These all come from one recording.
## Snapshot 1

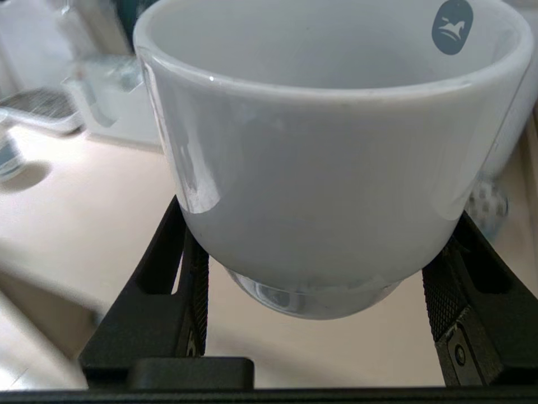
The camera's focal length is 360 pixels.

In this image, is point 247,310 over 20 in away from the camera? No
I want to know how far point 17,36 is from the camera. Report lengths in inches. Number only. 25.8
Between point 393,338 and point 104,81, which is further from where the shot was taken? point 104,81
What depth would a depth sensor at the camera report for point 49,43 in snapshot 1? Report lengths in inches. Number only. 25.0
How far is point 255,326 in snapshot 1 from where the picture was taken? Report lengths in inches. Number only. 14.9
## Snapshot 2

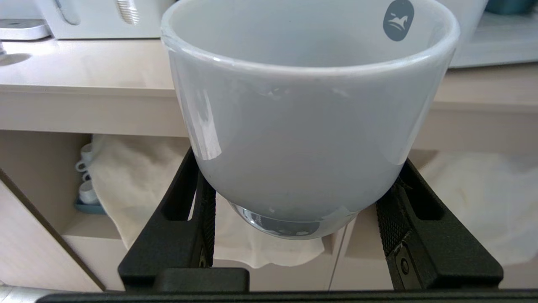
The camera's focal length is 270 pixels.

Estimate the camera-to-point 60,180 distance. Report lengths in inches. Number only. 31.0
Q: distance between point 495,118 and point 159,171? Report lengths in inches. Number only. 29.4
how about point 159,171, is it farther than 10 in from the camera Yes
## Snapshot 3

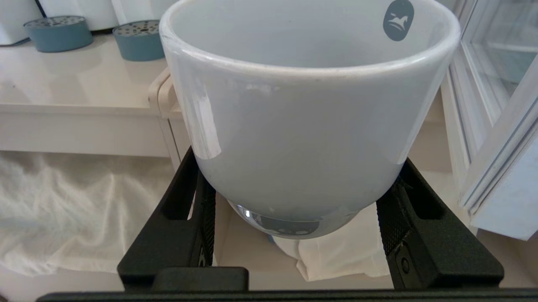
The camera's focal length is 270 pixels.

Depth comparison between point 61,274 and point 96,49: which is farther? point 61,274
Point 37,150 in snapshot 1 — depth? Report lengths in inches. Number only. 26.2
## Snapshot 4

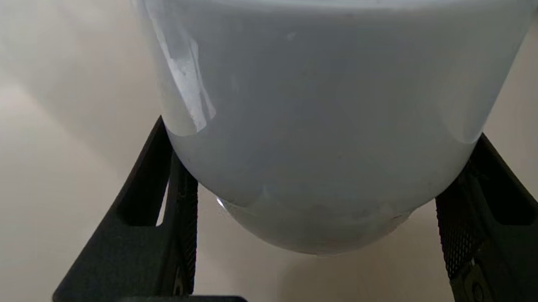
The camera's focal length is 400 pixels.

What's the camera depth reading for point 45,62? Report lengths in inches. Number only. 11.0
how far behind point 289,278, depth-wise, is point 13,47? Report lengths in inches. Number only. 5.2
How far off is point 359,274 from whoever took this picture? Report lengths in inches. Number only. 6.4
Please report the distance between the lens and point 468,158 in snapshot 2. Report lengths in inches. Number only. 23.9
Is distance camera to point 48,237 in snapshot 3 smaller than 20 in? No
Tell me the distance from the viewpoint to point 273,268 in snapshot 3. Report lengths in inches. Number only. 27.9
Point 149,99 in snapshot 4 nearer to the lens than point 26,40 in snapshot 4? Yes
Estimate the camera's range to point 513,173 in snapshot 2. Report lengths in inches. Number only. 24.3
